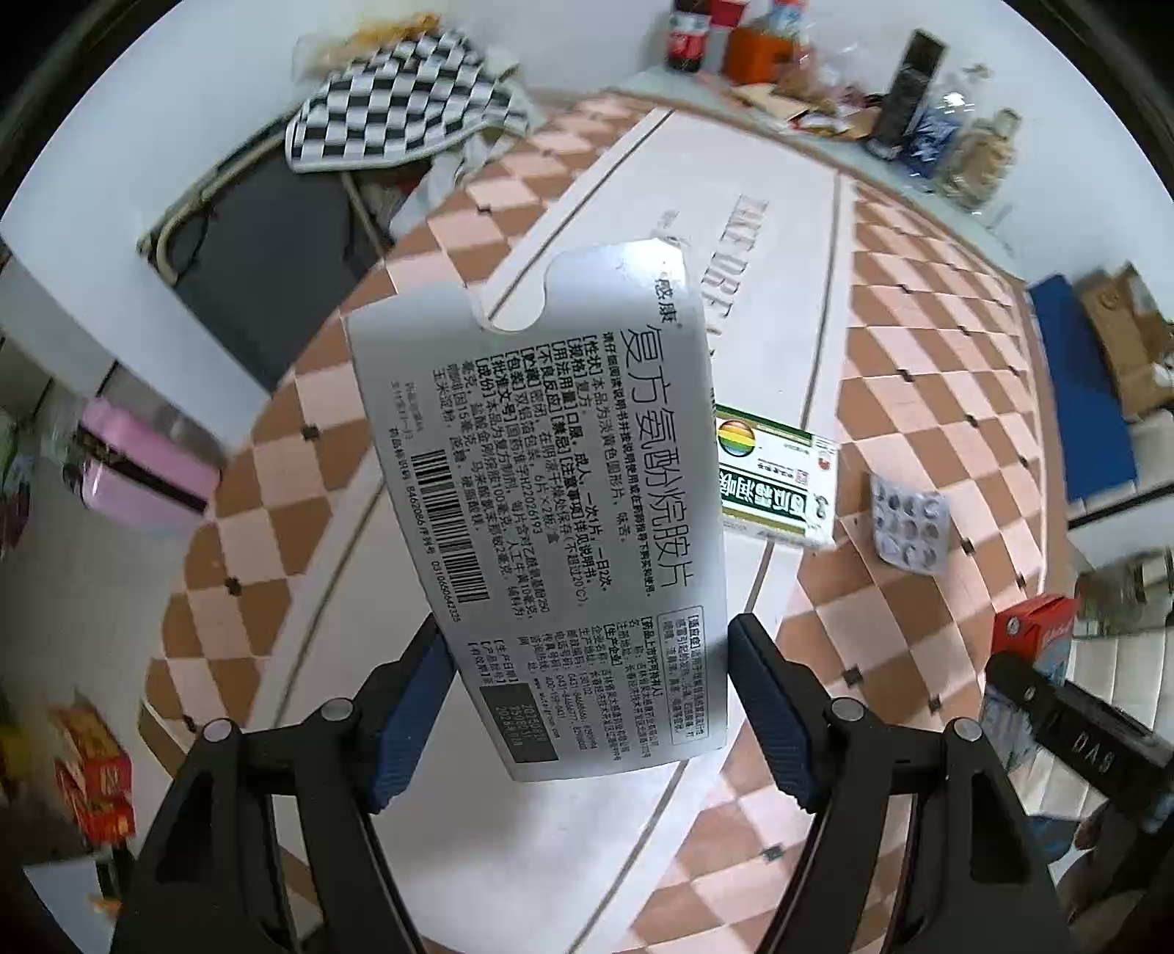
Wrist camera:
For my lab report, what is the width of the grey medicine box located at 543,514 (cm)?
6.1 cm
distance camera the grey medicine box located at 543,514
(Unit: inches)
3.1 in
